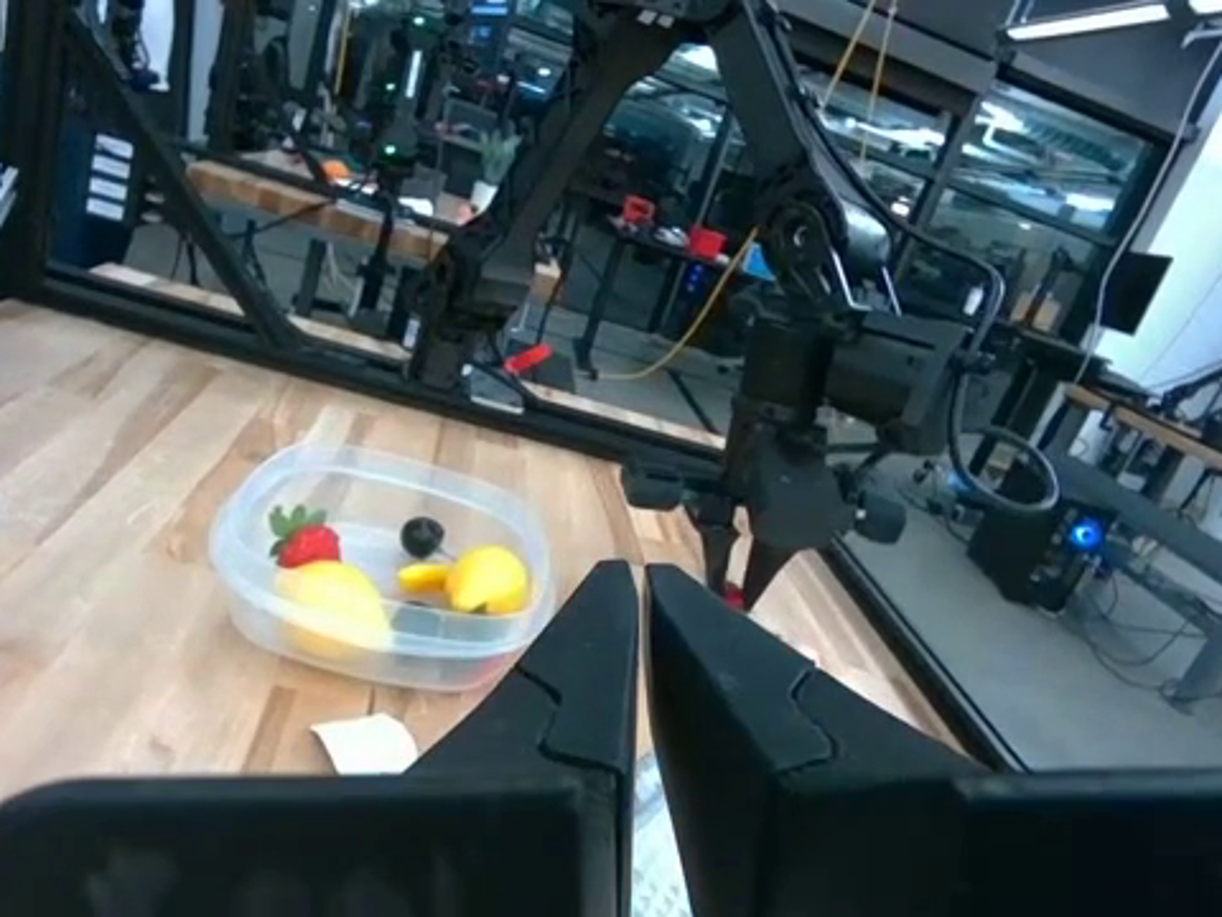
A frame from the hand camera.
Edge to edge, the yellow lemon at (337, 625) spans 4.2 cm.
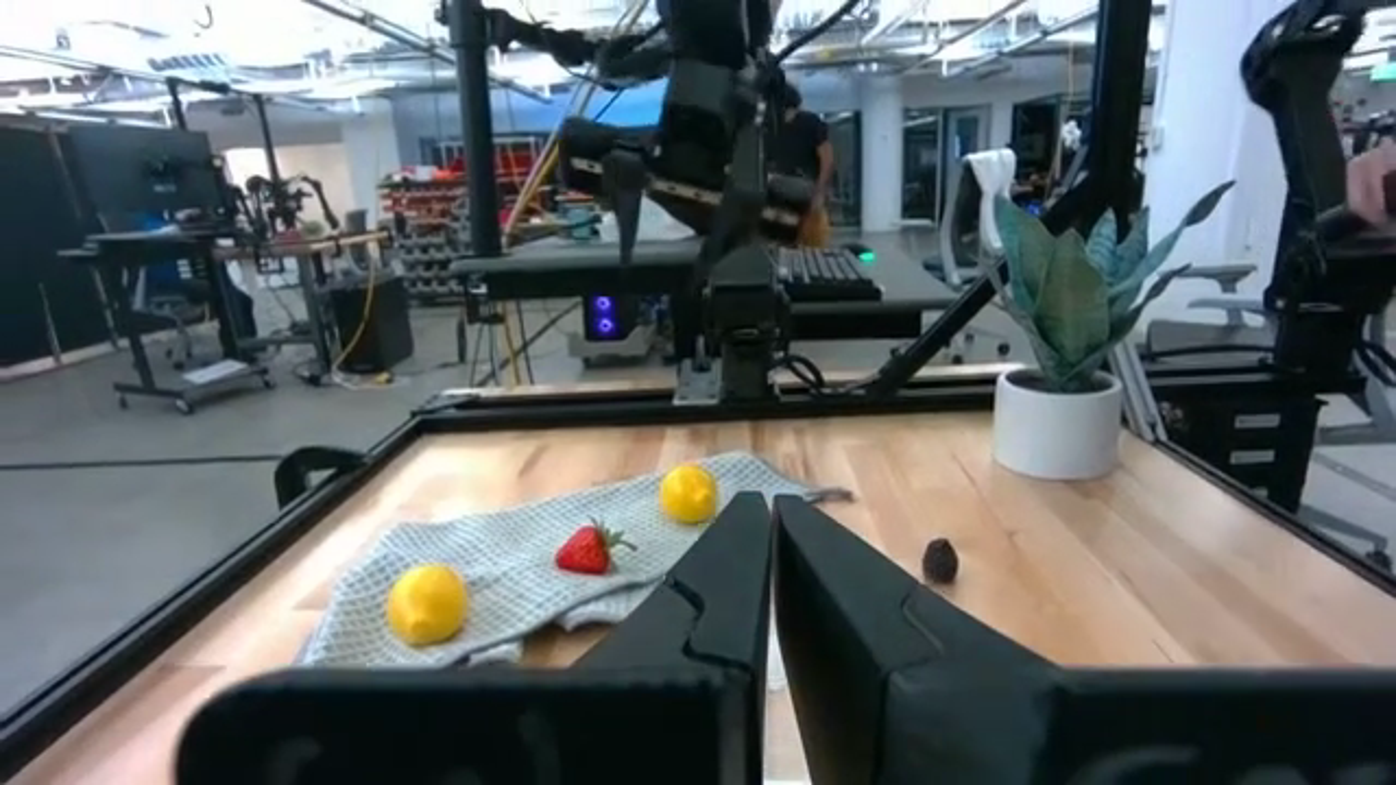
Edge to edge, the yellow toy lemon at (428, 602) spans 4.5 cm.
